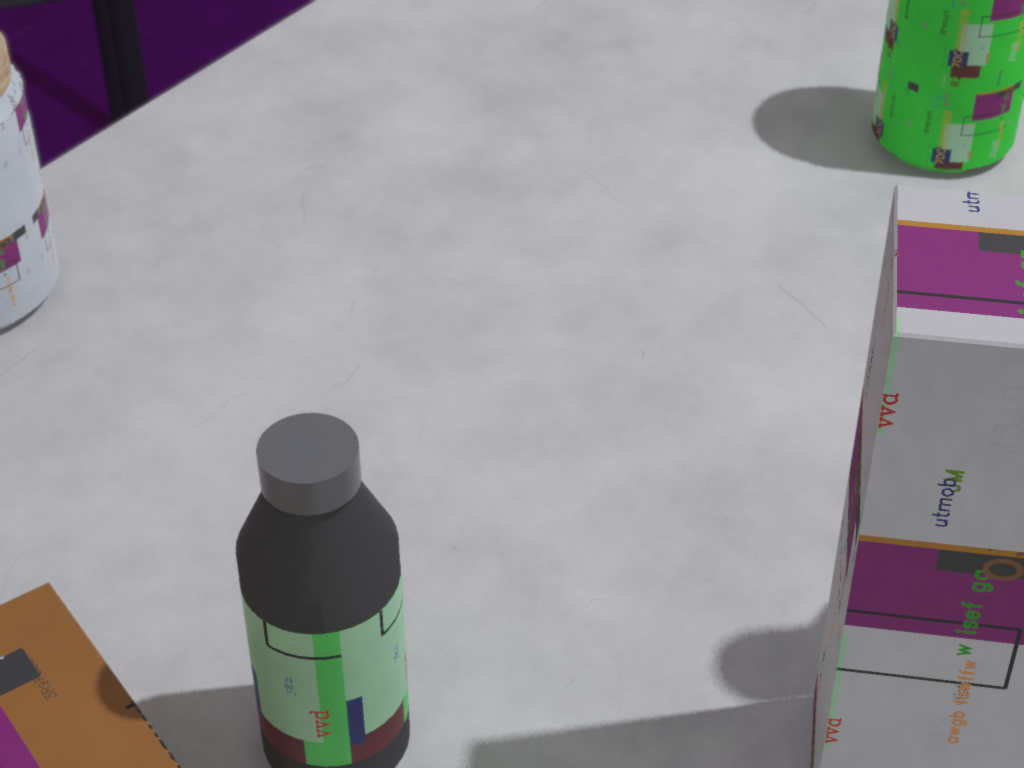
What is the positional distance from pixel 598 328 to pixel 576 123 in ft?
0.501

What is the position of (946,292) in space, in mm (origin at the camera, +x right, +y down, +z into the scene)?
(109, -23, 485)

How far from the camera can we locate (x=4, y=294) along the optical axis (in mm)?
794

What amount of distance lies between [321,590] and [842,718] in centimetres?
15.9

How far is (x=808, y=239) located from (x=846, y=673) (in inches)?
13.15

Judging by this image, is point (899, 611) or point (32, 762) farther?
point (32, 762)

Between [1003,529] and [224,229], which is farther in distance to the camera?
[224,229]

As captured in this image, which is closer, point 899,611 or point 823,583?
point 899,611

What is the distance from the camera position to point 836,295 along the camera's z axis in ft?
2.708

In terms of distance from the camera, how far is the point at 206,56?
2.651m

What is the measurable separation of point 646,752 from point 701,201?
0.312 m

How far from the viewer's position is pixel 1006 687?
1.807 ft

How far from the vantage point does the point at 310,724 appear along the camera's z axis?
609mm

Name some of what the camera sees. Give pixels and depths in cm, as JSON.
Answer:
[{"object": "bottle", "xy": [323, 603], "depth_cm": 57.1}]

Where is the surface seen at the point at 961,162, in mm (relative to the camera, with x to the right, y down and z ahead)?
(205, -101, 881)

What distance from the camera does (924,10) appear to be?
839mm

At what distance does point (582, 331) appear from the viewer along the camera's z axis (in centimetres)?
80.8

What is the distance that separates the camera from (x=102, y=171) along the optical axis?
2.936 ft
